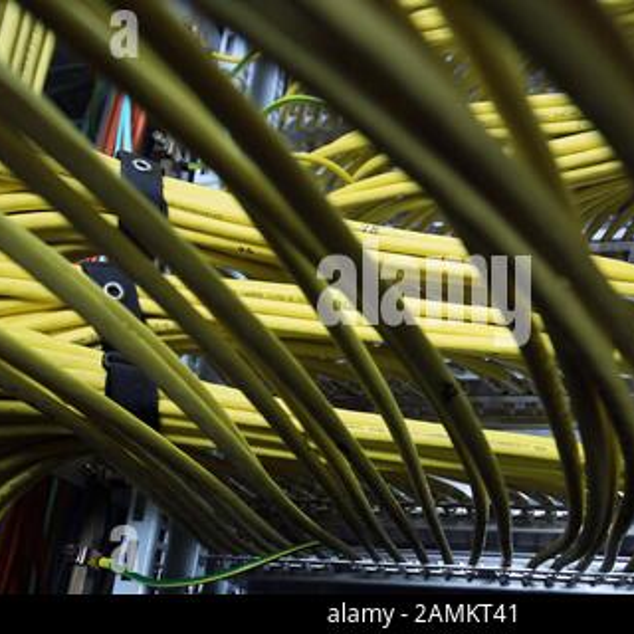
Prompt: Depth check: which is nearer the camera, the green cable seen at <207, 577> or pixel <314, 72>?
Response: Pixel <314, 72> is nearer.

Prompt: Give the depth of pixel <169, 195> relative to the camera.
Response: The depth is 86.8 centimetres.

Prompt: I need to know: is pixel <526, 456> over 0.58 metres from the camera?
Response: yep

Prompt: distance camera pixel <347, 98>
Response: Depth: 51.9 centimetres.

